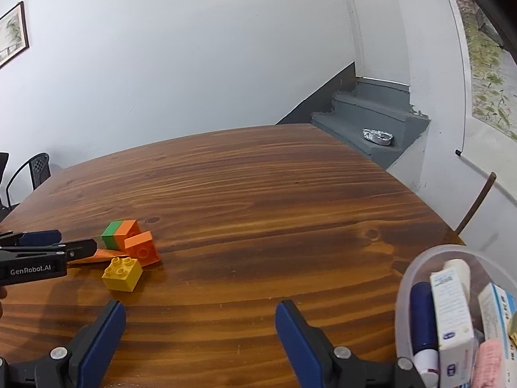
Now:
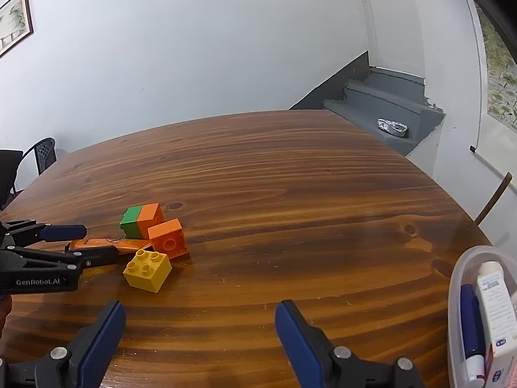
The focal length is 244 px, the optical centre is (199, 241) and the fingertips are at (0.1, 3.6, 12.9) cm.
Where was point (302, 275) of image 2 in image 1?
[258, 278]
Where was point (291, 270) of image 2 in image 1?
[248, 274]
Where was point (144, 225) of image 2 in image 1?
[120, 238]
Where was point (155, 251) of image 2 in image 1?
[129, 257]
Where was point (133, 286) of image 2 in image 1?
[110, 289]
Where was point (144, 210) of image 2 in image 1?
[122, 225]
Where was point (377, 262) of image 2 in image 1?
[333, 265]
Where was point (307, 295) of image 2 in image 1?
[260, 296]
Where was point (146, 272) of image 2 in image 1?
[121, 274]
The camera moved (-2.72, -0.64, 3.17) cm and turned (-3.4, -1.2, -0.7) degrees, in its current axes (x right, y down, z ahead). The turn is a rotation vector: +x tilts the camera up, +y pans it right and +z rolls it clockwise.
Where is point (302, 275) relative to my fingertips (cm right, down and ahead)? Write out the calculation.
Same point in image 1: (258, 278)
Lens distortion: too large to triangulate
Depth by eye ≈ 19.0 cm
Right of the camera ≈ 8.7 cm
Down from the camera ≈ 2.8 cm
From the fingertips = (right, down, depth) - fingertips = (8.7, 2.8, 19.0) - (0.1, 3.6, 12.9) = (8.6, -0.8, 6.1) cm
Between the fingers? no
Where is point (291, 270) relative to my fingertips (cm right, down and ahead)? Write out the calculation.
Same point in image 1: (248, 274)
Lens distortion: too large to triangulate
Depth by eye ≈ 19.7 cm
Right of the camera ≈ 7.9 cm
Down from the camera ≈ 2.5 cm
From the fingertips = (right, down, depth) - fingertips = (7.9, 2.5, 19.7) - (0.1, 3.6, 12.9) = (7.8, -1.1, 6.8) cm
Between the fingers? no
